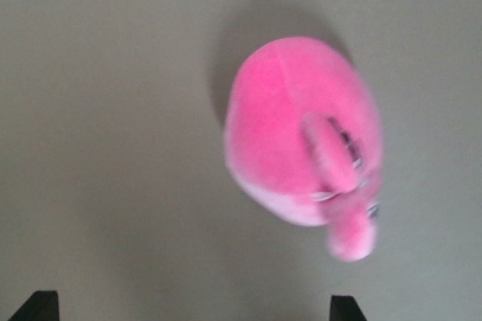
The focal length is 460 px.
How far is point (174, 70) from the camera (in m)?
0.499
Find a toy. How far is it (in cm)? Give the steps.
Location: (297, 139)
Endpoints: (297, 224), (311, 38)
Apparent size = √((311 − 297)² + (224 − 38)²) = 187 px
True size ≈ 16.7 cm
Depth = focal length × true size ÷ apparent size = 460 × 16.7 ÷ 187 = 41.1 cm
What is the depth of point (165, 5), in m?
0.475
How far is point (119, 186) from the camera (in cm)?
56.2
